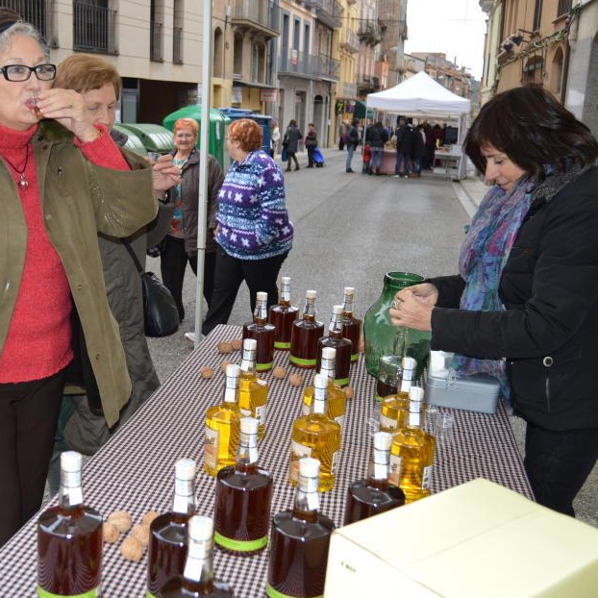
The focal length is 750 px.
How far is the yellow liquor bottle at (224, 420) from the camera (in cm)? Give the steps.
Edge pixels: (229, 364), (216, 475)
Real size ≈ 27.1 cm
Size in pixels = √((229 − 216)² + (475 − 364)²) = 112 px
Depth = focal length × real size ÷ size in pixels = 750 × 27.1 ÷ 112 = 181.5 cm
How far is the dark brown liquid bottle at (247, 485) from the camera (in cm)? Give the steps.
Edge pixels: (250, 416), (239, 554)
Real size ≈ 28.2 cm
Size in pixels = √((250 − 239)² + (554 − 416)²) = 138 px
Depth = focal length × real size ÷ size in pixels = 750 × 28.2 ÷ 138 = 153.3 cm
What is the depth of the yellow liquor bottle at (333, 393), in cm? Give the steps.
Edge pixels: (322, 349), (306, 413)
Real size ≈ 17.1 cm
Size in pixels = √((322 − 306)² + (413 − 349)²) = 66 px
Depth = focal length × real size ÷ size in pixels = 750 × 17.1 ÷ 66 = 194.3 cm
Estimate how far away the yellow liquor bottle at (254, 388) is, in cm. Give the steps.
Edge pixels: (247, 338), (262, 438)
Real size ≈ 28.0 cm
Size in pixels = √((262 − 247)² + (438 − 338)²) = 101 px
Depth = focal length × real size ÷ size in pixels = 750 × 28.0 ÷ 101 = 207.9 cm
